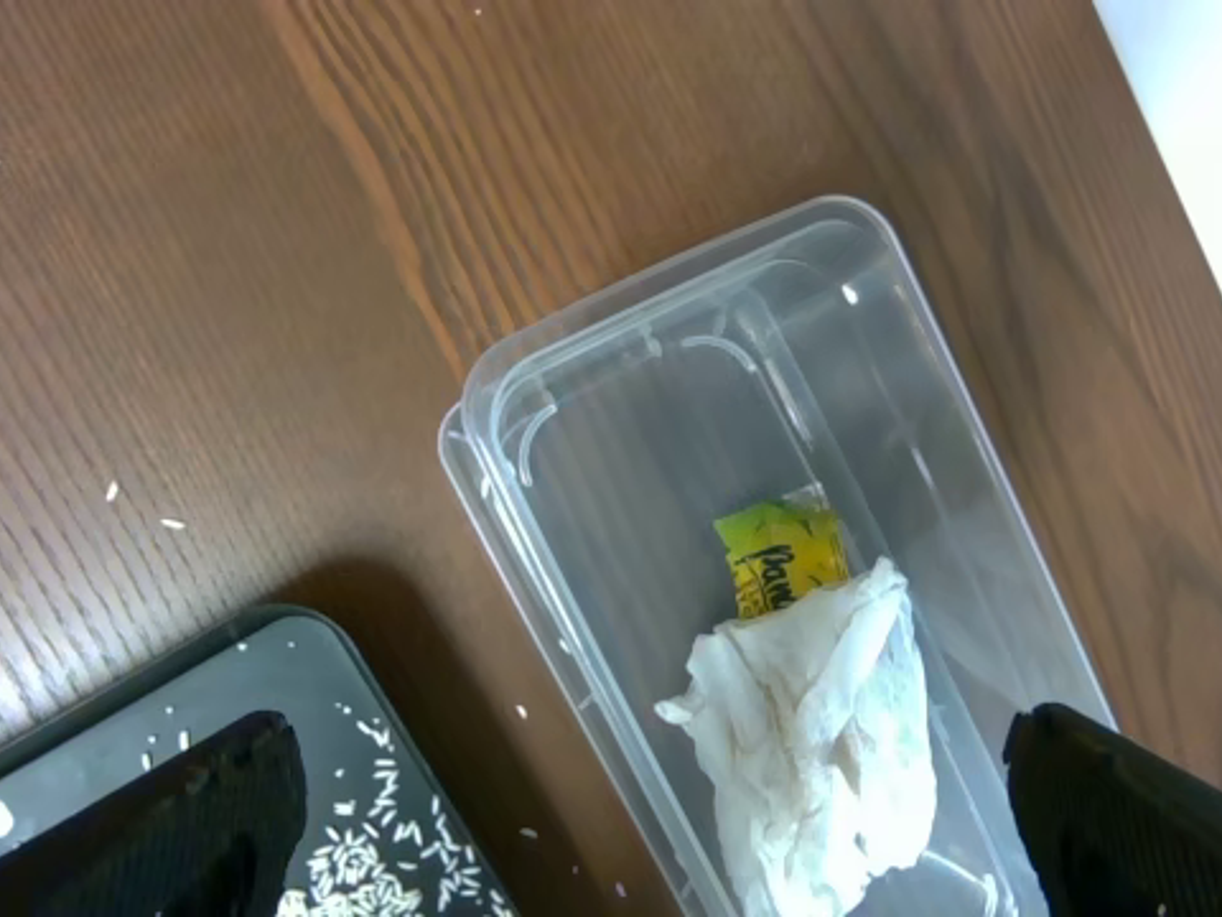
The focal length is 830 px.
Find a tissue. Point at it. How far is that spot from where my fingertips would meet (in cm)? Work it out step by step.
Where the fingertips would meet: pixel (640, 754), depth ≈ 9.5 cm
Tissue: pixel (800, 714), depth ≈ 29.6 cm
Forward = object depth − fingertip depth = 29.6 − 9.5 = 20.1 cm
Right of the fingertips ≈ 5.5 cm
Down from the fingertips ≈ 5.7 cm
Distance = √(forward² + right² + down²) = √(20.1² + 5.5² + 5.7²) = 21.6 cm
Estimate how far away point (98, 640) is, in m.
0.271
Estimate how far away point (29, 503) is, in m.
0.268
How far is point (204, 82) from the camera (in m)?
0.287
